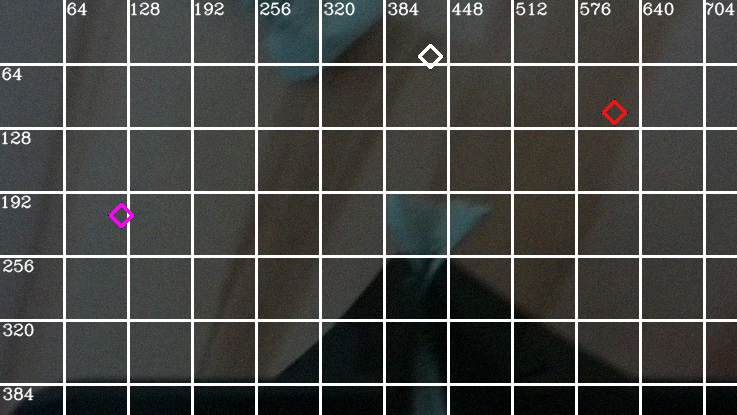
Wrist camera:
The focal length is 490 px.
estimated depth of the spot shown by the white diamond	124 mm.
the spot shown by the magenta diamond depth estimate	138 mm.
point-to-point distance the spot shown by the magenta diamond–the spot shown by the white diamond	95 mm.
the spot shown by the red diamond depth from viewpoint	123 mm.
